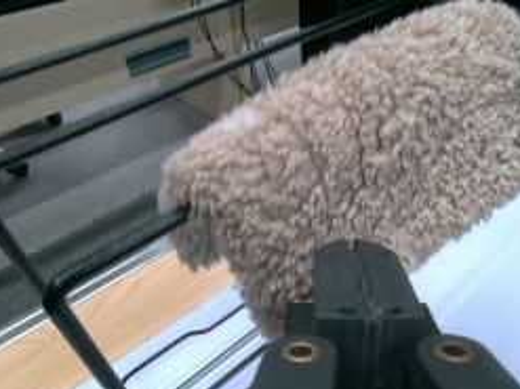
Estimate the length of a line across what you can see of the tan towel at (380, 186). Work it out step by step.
True span: about 7.0 cm
Edge pixels: (306, 66), (424, 257)
Apparent span = sqrt((424 - 306)^2 + (257 - 66)^2) = 225 px
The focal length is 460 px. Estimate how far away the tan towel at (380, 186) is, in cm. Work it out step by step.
Distance = focal length * true span / apparent span = 460 * 7.0 / 225 = 14.3 cm
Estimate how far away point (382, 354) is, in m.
0.080
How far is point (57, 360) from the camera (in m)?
0.396
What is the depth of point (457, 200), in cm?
14.6
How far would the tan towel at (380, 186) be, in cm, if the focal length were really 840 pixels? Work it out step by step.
Distance = focal length * true span / apparent span = 840 * 7.0 / 225 = 26.1 cm
